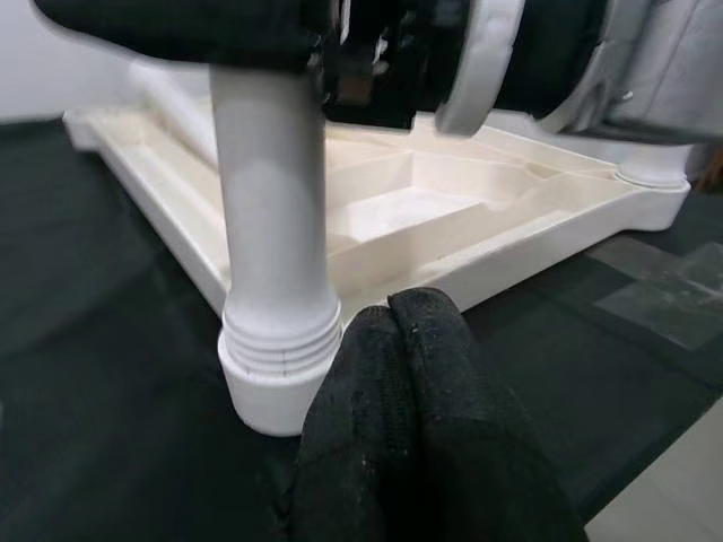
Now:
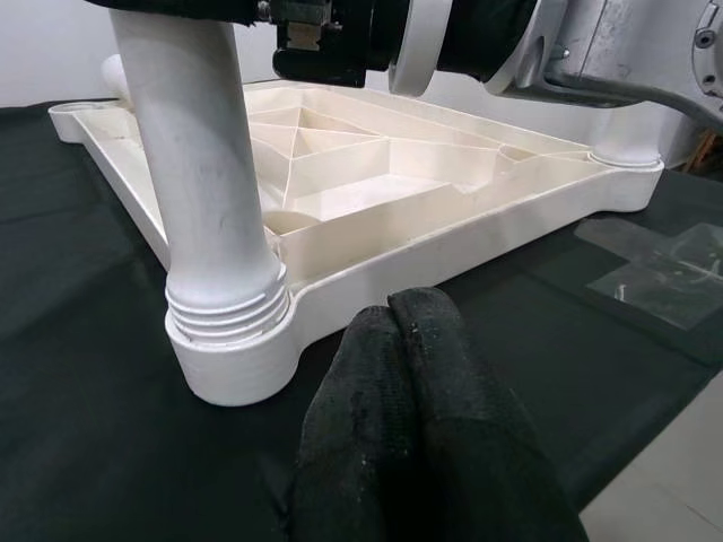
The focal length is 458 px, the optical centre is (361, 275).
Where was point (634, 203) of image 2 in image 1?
[658, 223]
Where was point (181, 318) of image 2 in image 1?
[239, 353]
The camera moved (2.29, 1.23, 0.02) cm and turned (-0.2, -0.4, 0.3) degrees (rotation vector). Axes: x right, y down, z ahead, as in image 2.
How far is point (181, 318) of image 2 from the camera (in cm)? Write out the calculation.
In image 1: (239, 353)
Lens distortion: small
Corrected for the turn = (239, 353) rotated by (0.2, 0.4, -0.3) degrees = (243, 352)
Parallax in x = 243 − 181 = 62 px
Pixels from centre = 243 − 361 = -118 px
Depth = (focal length × move right − pixels from centre × move ahead) ÷ parallax = (458 × 2.29 − (-118) × 0.02) ÷ 62 = (1048.82 − (-2.36)) ÷ 62 = 1051.18 ÷ 62 = 17.0 cm
